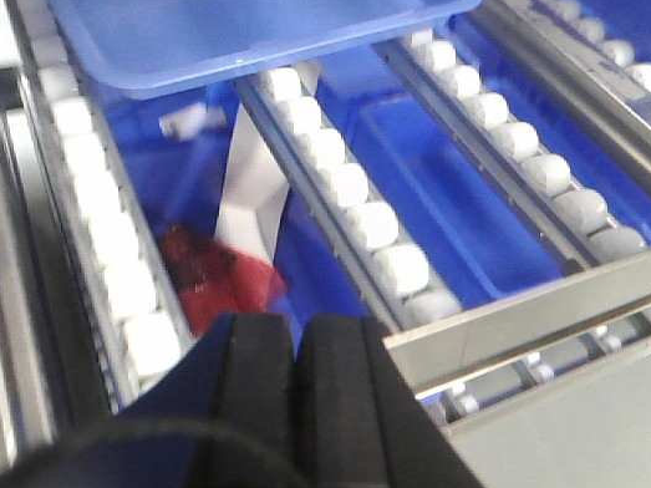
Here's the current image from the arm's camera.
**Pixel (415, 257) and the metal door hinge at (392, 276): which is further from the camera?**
The camera can't see the metal door hinge from here.

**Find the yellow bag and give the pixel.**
The camera can't see the yellow bag from here.

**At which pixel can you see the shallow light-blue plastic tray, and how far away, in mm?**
(237, 10), 476 mm

